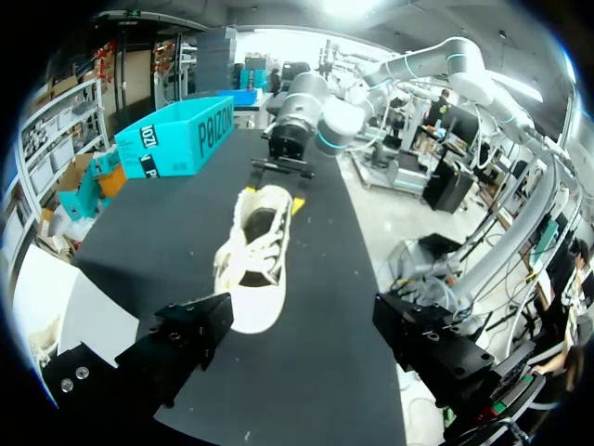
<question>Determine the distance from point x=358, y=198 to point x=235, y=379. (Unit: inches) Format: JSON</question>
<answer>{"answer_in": 72.2}</answer>
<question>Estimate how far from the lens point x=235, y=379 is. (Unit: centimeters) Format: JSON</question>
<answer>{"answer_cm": 17.8}</answer>
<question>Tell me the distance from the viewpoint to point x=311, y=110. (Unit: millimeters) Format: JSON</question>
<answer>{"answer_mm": 402}</answer>
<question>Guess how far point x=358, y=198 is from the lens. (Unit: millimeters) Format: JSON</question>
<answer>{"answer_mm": 1834}</answer>
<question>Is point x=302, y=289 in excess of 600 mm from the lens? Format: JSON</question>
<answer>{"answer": false}</answer>
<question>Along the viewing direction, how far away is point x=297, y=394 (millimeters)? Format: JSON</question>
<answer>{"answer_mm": 178}</answer>
